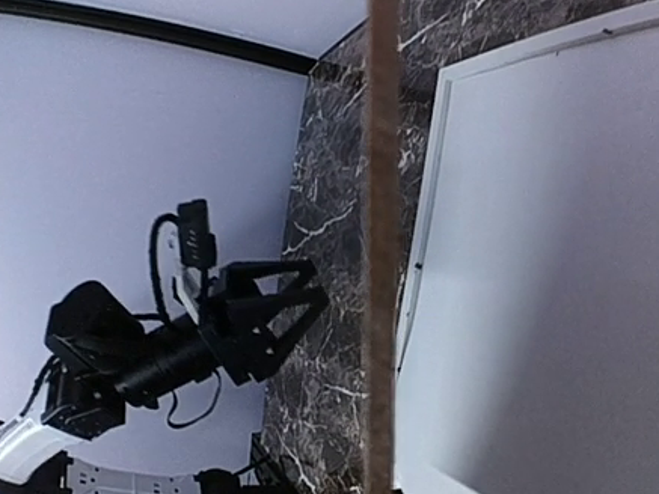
**Compare the depth of point (518,429) and point (183,9); which is closer to the camera? Answer in a sentence.**
Point (518,429) sits closer.

**Compare the depth of point (521,166) and point (98,109); which is closer to the camera? Answer in a sentence.**
Point (521,166) sits closer.

**Compare the depth of point (472,434) and point (454,124); which is closer to the camera? Answer in a sentence.**
Point (472,434) sits closer.

**How far is point (484,219) from where the picture was taken? Round it. Answer in a sentence.**
The camera is 42 centimeters from point (484,219).

**Can you measure point (518,429) to point (472,434)? Round it. Answer in a sentence.**
The distance is about 5 centimeters.

**Distance, point (454,124) to point (183,9)? Round it. Tell me briefly.**
Best guess: 59 centimeters.

